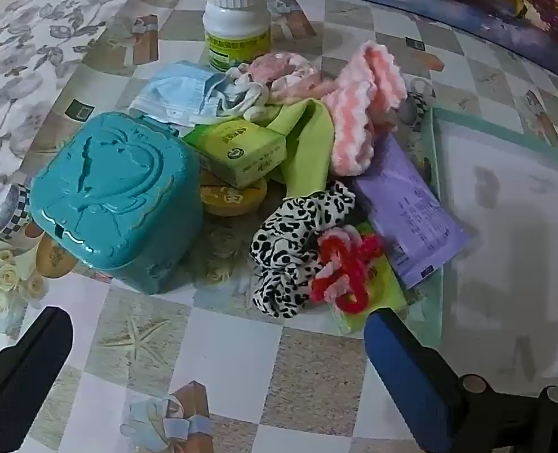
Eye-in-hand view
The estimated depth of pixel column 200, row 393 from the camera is 19.9 centimeters.
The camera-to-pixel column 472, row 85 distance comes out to 33.3 centimeters.
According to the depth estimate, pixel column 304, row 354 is 21.6 centimeters from the camera.
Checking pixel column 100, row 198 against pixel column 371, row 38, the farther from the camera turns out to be pixel column 371, row 38.
